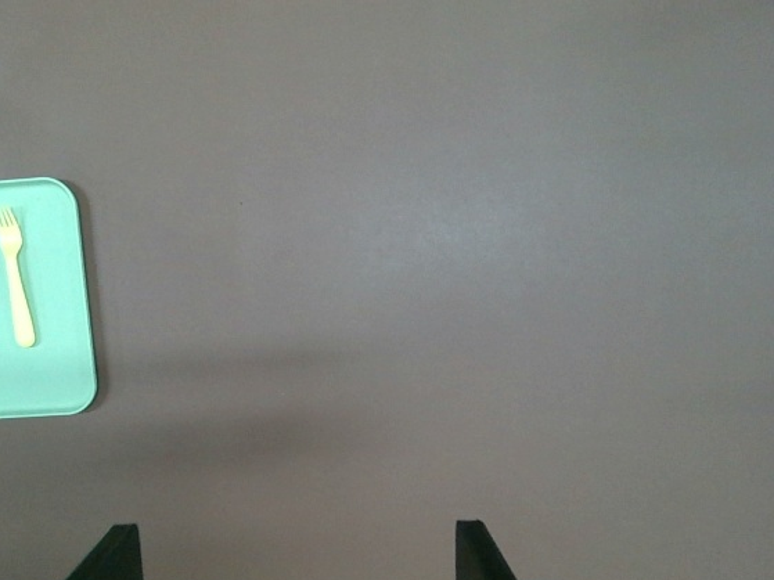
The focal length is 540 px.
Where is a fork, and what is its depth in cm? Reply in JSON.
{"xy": [6, 222], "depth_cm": 59.1}
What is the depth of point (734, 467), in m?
0.589
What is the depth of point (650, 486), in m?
0.596
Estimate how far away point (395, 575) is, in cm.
61.9
